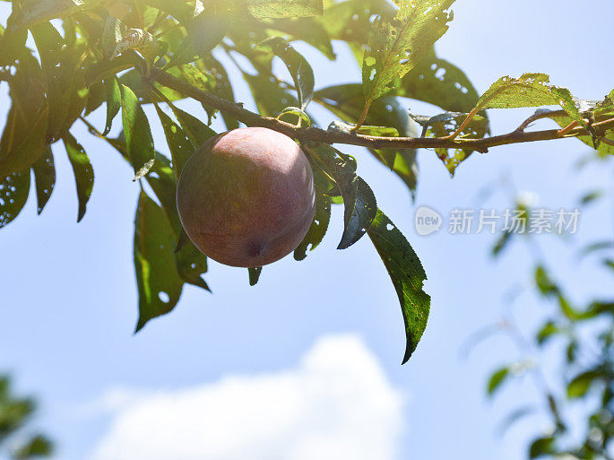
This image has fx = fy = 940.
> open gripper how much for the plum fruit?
2.2 inches
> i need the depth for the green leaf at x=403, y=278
15.1 inches
